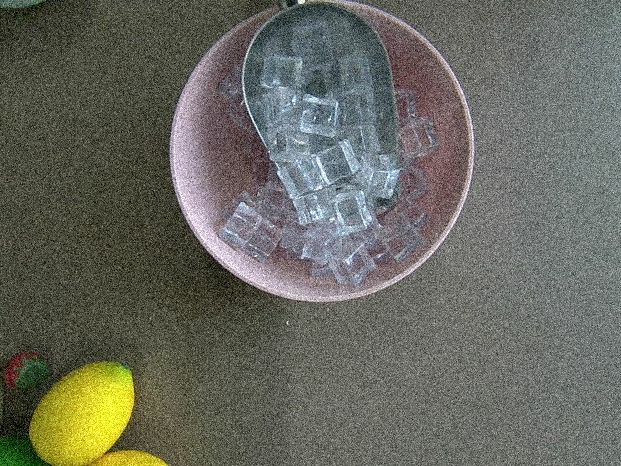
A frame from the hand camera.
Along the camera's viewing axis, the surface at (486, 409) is 15.0 inches out.
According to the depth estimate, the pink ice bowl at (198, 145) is 12.8 inches from the camera.
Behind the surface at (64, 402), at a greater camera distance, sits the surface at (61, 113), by 2.6 inches.
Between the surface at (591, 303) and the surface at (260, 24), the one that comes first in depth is the surface at (260, 24).
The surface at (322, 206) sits 12.1 inches from the camera.
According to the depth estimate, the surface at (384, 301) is 15.3 inches from the camera.
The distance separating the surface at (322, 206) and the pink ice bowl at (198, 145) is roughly 4.0 inches.
